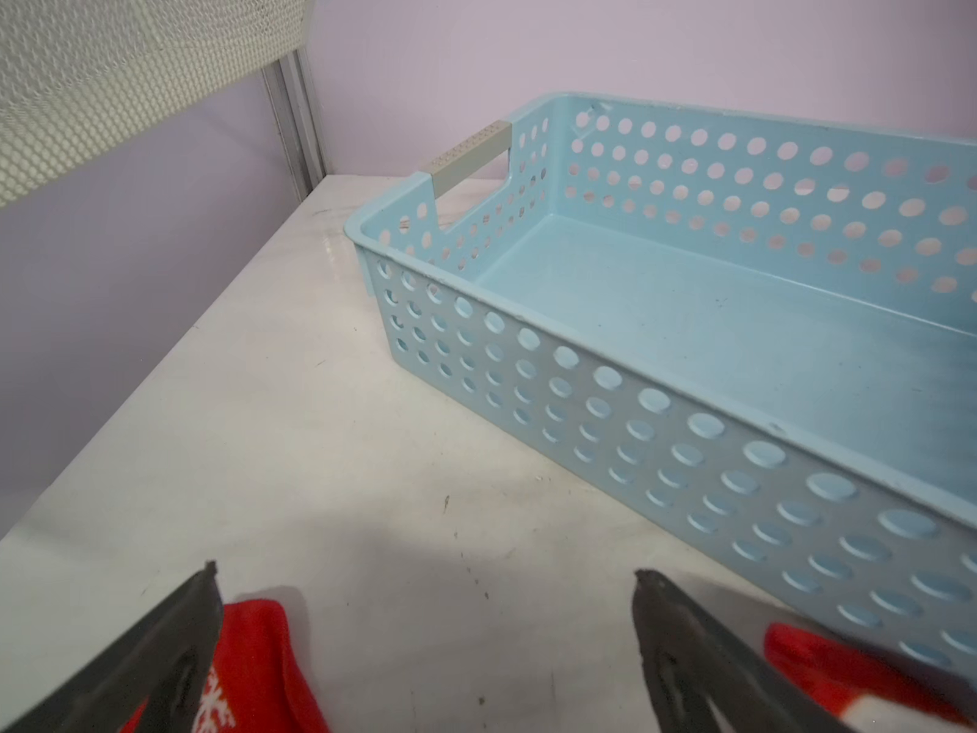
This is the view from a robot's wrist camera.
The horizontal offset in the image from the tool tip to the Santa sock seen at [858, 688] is 13.6 cm to the right.
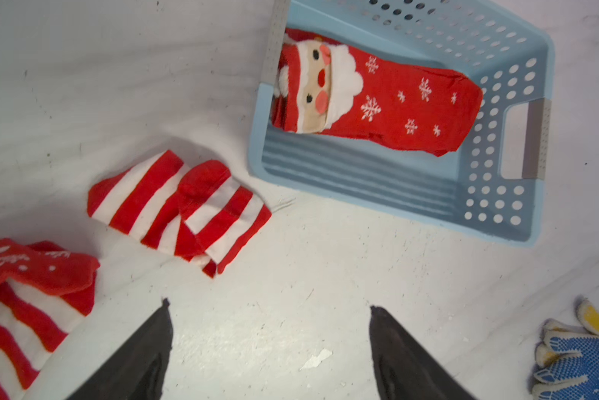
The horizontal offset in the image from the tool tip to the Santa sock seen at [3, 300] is 21.5 cm to the left.
